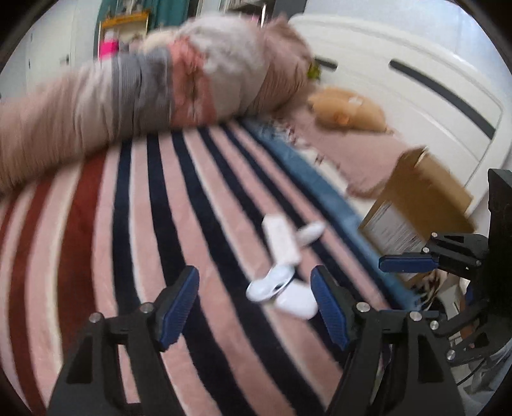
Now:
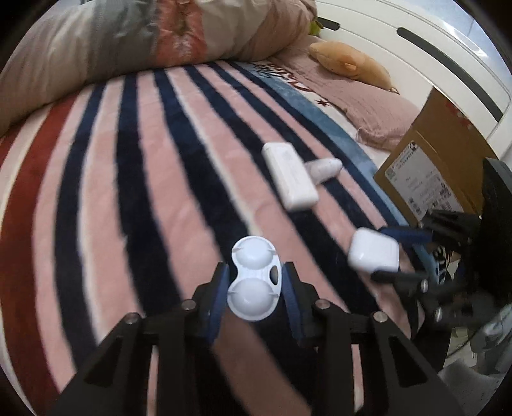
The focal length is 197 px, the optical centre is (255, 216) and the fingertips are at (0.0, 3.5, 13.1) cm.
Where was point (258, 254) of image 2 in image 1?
[260, 297]
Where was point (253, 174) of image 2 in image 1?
[255, 242]
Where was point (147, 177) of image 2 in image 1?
[179, 246]
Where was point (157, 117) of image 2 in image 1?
[181, 193]
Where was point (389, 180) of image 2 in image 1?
[369, 231]
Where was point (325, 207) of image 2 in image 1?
[307, 264]
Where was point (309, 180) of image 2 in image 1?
[294, 247]
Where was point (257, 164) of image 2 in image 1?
[258, 234]
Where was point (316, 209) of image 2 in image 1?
[300, 267]
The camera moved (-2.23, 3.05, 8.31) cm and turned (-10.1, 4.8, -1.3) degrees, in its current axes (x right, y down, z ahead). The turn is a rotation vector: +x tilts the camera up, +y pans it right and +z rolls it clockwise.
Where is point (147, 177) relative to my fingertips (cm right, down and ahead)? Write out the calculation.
In image 1: (179, 246)
Lens distortion: too large to triangulate
Depth by eye ~ 15.6 cm
Right of the camera ~ -9.7 cm
Down from the camera ~ -3.5 cm
From the fingertips = (right, down, depth) - fingertips = (-9.7, -3.5, 15.6) - (0.0, 3.5, 13.1) = (-9.7, -7.0, 2.5) cm
Would closing now pinch that exact spot? no
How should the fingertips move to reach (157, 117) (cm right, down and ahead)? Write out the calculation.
In image 1: (181, 193)
Lens distortion: too large to triangulate
Depth by eye ~ 21.0 cm
Right of the camera ~ -12.8 cm
Down from the camera ~ -12.9 cm
From the fingertips = (right, down, depth) - fingertips = (-12.8, -12.9, 21.0) - (0.0, 3.5, 13.1) = (-12.8, -16.4, 7.9) cm
Would closing now pinch that exact spot? no
